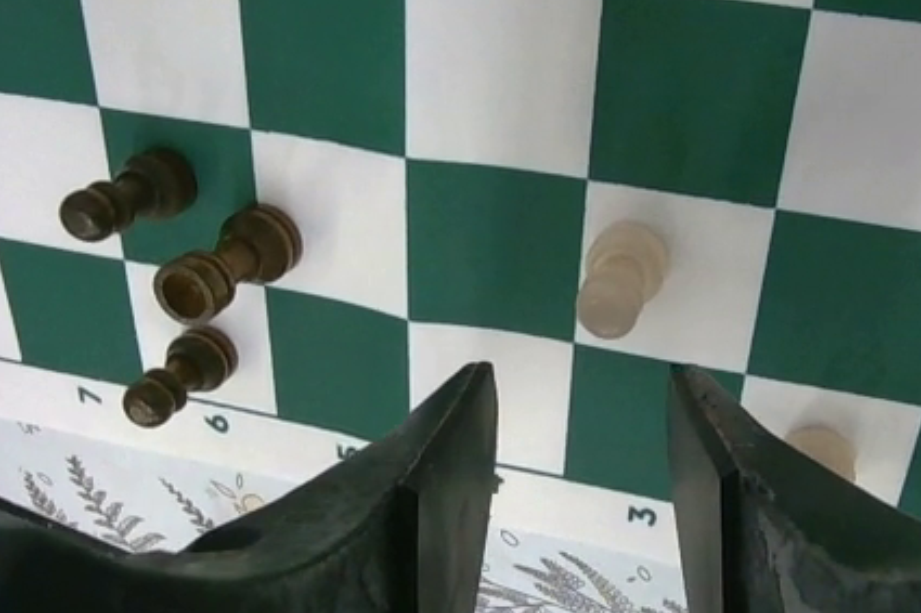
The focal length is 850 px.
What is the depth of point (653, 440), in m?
0.191
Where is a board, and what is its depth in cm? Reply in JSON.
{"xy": [824, 72], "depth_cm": 15.1}
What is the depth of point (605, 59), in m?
0.158
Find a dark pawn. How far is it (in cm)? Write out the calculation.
Pixel: (154, 187)
Endpoints: (62, 216), (193, 172)
Size in pixels = √((193 − 62)² + (216 − 172)²) = 138 px
Physical size ≈ 2.8 cm
Distance from the camera = focal length × physical size / size in pixels = 850 × 2.8 / 138 = 17.2 cm
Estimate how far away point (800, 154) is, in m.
0.158
